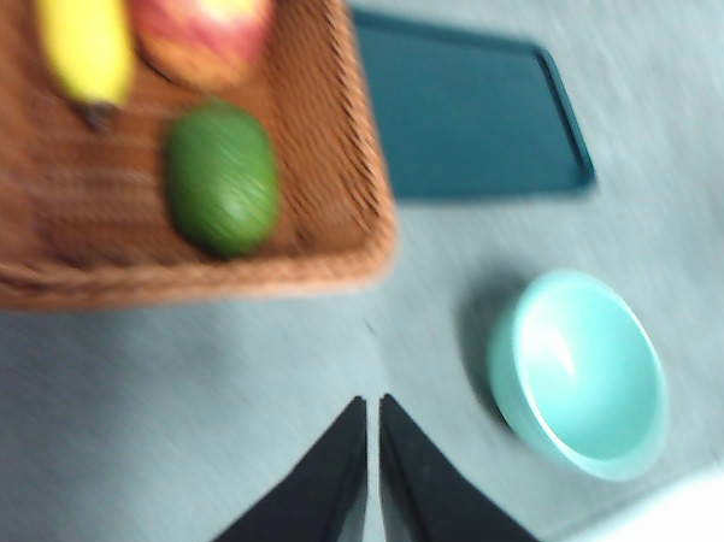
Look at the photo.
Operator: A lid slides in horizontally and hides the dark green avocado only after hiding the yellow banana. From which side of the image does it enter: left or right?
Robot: left
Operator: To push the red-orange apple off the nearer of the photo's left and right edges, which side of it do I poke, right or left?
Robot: right
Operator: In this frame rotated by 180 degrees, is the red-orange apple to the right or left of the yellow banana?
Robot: left
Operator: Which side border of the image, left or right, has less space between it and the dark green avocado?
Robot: left
